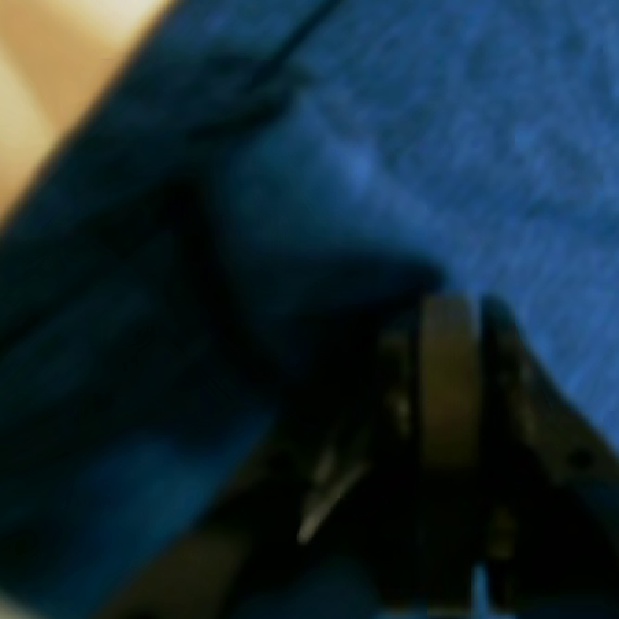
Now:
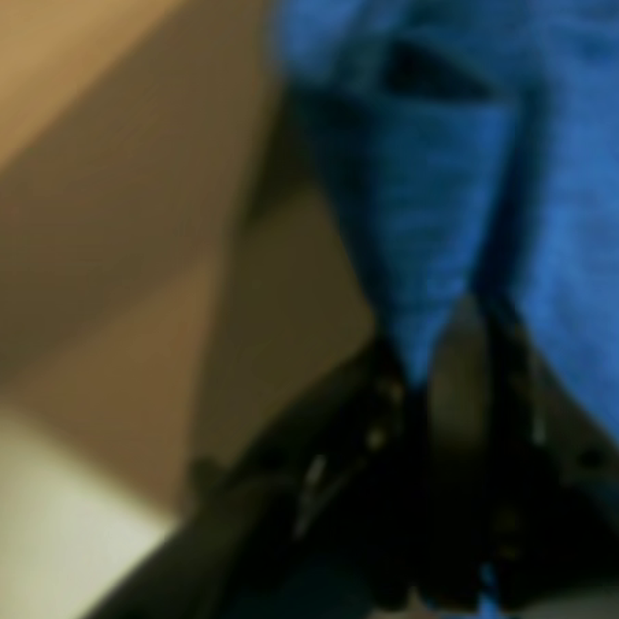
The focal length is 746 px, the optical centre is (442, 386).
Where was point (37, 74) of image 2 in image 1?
out of view
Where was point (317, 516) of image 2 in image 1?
on the gripper
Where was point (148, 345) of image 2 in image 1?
out of view
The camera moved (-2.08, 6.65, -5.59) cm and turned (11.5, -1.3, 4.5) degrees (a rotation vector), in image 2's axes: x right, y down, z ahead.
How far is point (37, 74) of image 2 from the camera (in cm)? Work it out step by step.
Same point in image 1: out of view, so can't triangulate
Depth ≈ 14.6 cm
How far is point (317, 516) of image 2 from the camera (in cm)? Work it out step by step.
Same point in image 1: it moves with the camera, so can't triangulate
Depth ≈ 8.2 cm
